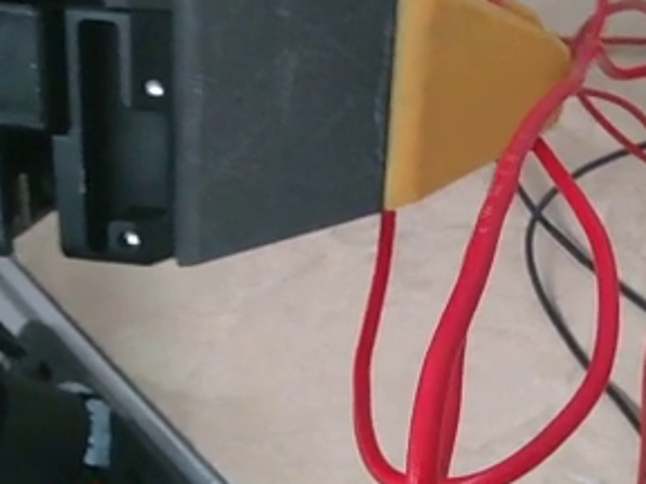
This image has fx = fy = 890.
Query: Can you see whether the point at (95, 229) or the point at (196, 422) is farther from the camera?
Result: The point at (196, 422) lies farther out.
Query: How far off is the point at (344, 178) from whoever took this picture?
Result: Estimated at 13.8 centimeters.
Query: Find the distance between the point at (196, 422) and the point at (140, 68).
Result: Around 33.3 centimeters.
